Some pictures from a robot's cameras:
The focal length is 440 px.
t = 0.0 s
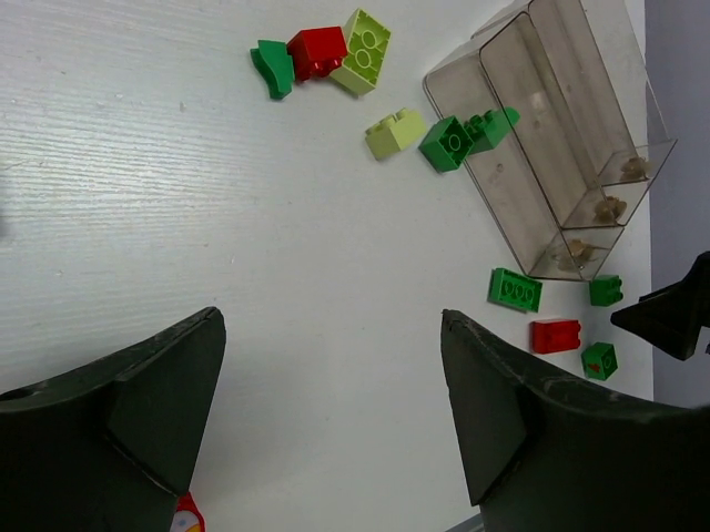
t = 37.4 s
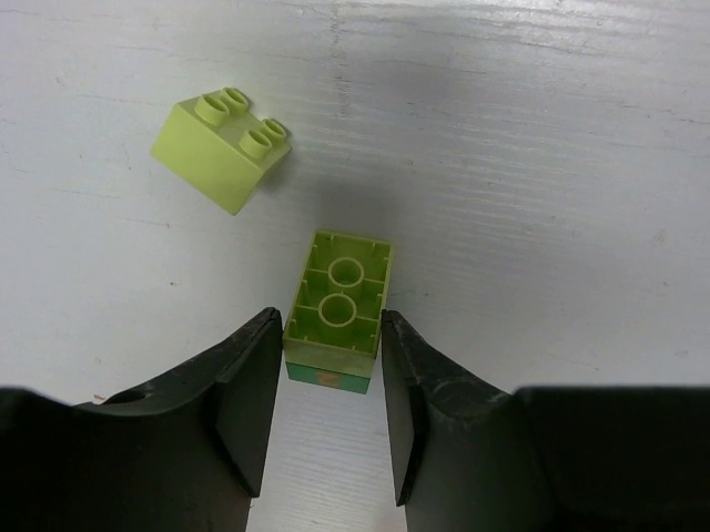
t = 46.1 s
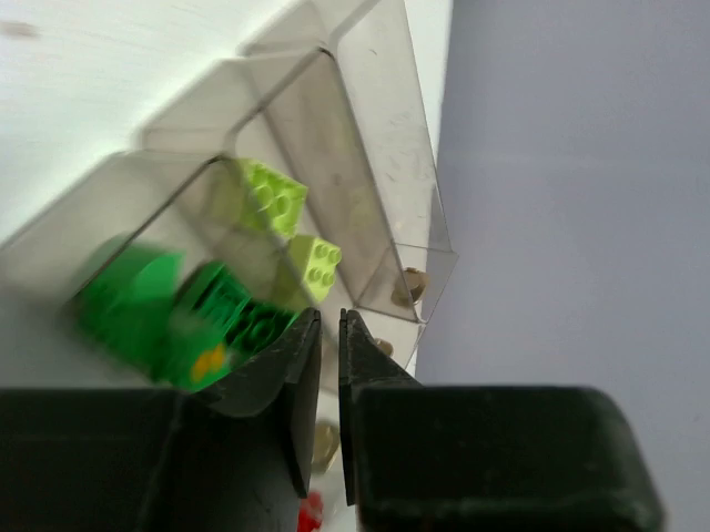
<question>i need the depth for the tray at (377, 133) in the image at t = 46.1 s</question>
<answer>Around 30.9 cm.</answer>
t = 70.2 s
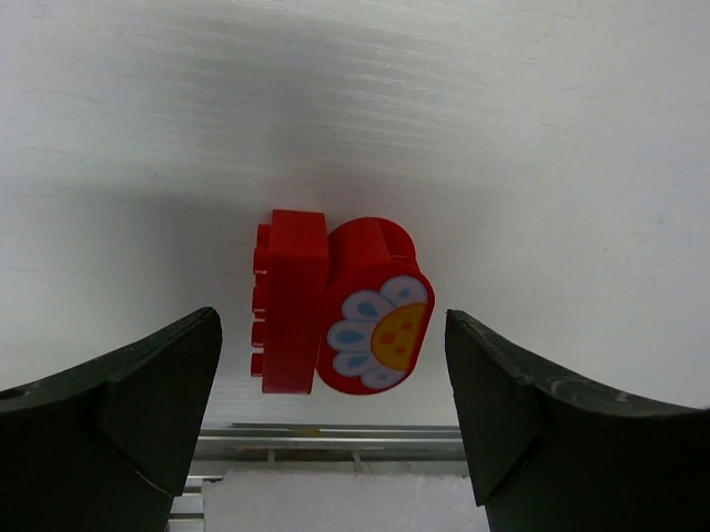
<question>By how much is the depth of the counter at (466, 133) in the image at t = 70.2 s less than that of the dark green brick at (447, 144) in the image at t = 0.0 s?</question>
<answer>20.6 cm.</answer>
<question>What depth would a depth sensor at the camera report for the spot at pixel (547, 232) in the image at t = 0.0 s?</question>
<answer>Around 44.5 cm.</answer>
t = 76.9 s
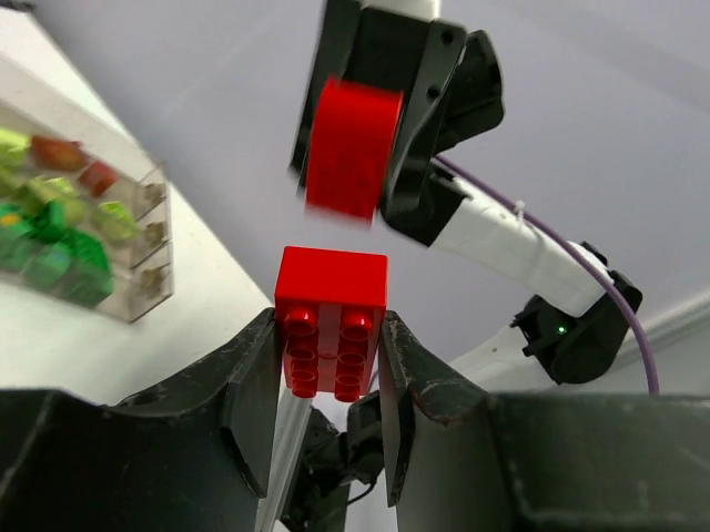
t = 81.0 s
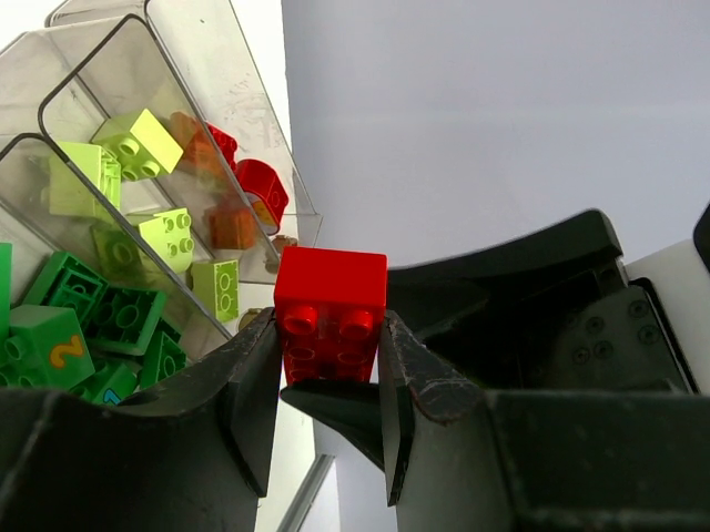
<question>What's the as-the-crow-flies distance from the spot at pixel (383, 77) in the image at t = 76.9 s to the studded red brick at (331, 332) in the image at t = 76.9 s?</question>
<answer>Around 17.8 cm.</answer>
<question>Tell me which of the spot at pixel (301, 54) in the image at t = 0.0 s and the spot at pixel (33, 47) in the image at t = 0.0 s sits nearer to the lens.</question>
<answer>The spot at pixel (33, 47) in the image at t = 0.0 s.</answer>
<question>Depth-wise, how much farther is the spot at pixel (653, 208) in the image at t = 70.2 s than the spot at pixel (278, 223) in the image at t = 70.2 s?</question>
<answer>Around 2.3 cm.</answer>
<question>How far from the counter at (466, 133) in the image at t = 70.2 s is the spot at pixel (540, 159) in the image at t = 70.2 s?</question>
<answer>Around 3.1 cm.</answer>
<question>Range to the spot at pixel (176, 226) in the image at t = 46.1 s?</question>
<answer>Around 20.7 cm.</answer>
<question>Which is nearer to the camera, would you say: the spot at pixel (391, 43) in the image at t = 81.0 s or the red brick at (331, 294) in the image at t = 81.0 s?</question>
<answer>The red brick at (331, 294) in the image at t = 81.0 s.</answer>
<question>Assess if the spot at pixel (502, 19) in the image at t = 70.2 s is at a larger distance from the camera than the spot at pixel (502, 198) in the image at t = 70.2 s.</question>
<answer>No.</answer>
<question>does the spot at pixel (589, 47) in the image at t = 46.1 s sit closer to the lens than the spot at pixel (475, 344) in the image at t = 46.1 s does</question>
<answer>Yes.</answer>
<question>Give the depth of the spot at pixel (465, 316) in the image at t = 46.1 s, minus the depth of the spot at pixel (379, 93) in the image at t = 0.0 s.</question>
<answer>19.6 cm.</answer>
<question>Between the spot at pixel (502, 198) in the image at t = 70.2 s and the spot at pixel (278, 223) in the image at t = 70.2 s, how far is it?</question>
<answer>Around 8.5 cm.</answer>
